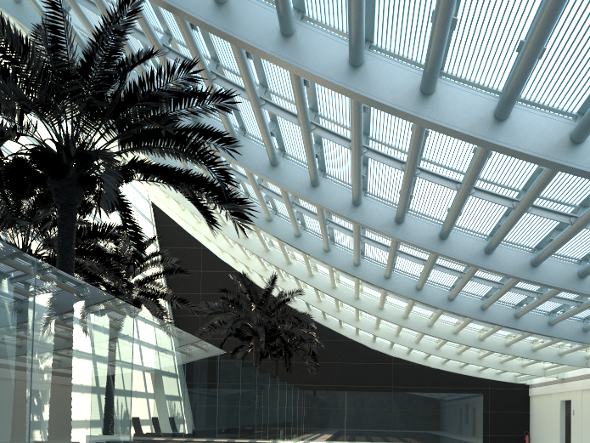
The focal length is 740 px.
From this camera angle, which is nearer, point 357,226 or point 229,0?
point 229,0

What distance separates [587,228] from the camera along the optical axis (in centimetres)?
1219

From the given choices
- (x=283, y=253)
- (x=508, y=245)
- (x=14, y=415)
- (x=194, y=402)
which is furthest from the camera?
(x=283, y=253)

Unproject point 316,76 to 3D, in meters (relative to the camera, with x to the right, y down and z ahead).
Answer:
(0.27, -1.76, 9.85)

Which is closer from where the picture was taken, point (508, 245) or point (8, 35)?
point (8, 35)

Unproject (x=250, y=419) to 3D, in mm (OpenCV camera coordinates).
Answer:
(-1183, 5080, 18725)

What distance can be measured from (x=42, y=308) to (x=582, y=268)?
37.3ft

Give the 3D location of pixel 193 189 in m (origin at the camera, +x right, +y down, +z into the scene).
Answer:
(-1.34, -0.41, 10.08)

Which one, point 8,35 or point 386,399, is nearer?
point 8,35

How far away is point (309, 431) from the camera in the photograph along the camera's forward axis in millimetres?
37193

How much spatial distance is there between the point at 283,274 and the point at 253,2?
24567 mm

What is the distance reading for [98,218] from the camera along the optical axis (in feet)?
103

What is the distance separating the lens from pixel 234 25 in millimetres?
10065

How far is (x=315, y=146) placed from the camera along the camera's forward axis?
1447cm

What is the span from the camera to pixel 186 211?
3517 centimetres

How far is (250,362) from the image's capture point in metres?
39.7

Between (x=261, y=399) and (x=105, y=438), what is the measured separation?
1324 cm

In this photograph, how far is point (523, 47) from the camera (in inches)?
313

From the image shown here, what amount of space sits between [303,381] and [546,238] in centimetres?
2645

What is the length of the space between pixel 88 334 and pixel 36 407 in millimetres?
1423

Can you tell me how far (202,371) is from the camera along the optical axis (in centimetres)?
1311

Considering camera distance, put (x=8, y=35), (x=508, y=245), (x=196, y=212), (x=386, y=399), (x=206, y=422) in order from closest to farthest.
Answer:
(x=8, y=35) → (x=206, y=422) → (x=508, y=245) → (x=196, y=212) → (x=386, y=399)

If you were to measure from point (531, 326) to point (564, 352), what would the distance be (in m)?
5.82
